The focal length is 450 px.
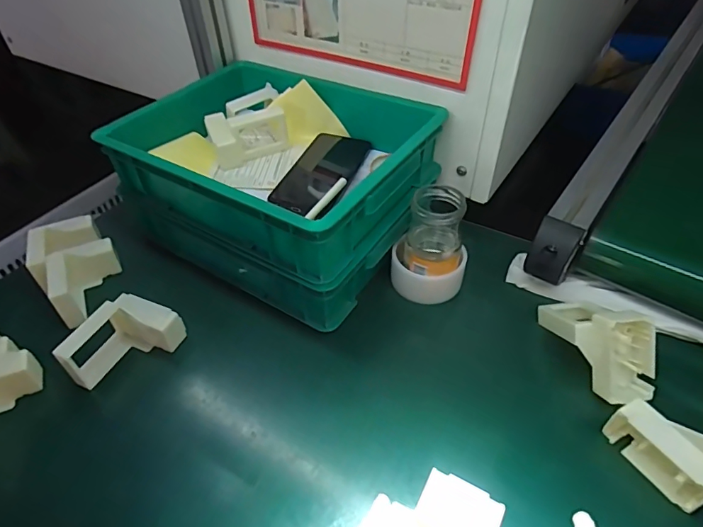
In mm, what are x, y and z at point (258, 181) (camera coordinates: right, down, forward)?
(-120, -105, 574)

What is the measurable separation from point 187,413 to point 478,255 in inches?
14.95

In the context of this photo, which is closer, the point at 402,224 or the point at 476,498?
the point at 476,498

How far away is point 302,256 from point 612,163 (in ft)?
1.20

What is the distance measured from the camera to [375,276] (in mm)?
545

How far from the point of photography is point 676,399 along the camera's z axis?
0.44 m

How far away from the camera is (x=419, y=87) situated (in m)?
0.55

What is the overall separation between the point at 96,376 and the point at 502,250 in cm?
48.3

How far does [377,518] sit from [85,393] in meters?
0.32

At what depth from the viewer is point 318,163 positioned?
678 mm

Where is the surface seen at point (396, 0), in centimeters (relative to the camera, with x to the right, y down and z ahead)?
(4.8, -28.6, 49.3)

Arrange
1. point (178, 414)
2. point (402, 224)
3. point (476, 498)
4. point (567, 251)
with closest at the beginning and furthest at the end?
point (476, 498)
point (178, 414)
point (567, 251)
point (402, 224)

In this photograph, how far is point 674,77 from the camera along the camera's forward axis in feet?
2.05

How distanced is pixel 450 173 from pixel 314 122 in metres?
0.19

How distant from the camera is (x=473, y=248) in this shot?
57.6 centimetres

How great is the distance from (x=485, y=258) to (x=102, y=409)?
45.9 centimetres

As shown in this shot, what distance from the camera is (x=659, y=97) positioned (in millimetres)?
598

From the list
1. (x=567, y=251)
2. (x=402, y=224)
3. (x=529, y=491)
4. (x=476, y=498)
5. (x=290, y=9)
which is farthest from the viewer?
(x=290, y=9)

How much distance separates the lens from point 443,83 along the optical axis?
52.2 cm

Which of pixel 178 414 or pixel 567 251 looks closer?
pixel 178 414

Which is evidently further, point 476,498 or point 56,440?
point 56,440

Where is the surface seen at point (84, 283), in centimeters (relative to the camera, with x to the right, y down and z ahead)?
(-32.9, 2.5, 53.9)

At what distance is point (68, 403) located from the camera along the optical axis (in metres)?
0.44
